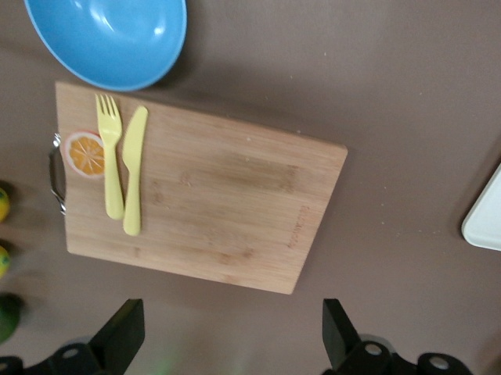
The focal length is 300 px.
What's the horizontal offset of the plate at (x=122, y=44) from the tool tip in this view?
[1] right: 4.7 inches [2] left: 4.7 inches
[2] left: 4.7 inches
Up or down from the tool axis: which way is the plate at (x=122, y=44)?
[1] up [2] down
[1] up
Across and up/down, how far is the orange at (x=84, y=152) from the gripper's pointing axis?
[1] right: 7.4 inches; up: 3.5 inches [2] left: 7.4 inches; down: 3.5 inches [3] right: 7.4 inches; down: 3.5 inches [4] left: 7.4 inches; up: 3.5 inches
[4] left: 7.4 inches; up: 3.5 inches
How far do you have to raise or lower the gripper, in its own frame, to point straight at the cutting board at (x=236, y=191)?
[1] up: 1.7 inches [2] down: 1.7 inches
[1] up: 1.7 inches
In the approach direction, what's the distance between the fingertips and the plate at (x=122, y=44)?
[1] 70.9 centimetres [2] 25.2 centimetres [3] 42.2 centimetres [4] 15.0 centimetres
[4] 15.0 centimetres
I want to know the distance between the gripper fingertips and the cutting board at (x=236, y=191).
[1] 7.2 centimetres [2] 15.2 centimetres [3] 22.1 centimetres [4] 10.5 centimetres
[3] 22.1 centimetres
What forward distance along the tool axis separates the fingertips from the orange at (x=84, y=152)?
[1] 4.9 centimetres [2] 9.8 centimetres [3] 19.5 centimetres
[3] 19.5 centimetres
